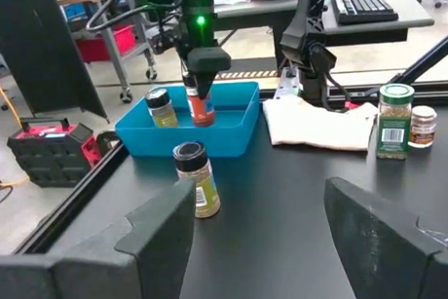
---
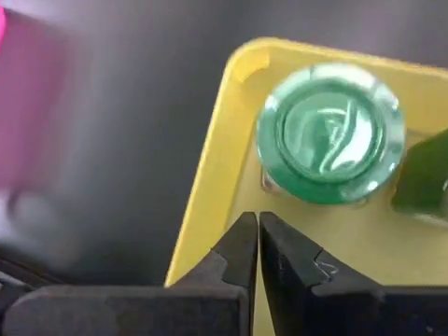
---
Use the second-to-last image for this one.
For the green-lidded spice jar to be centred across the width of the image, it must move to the left.
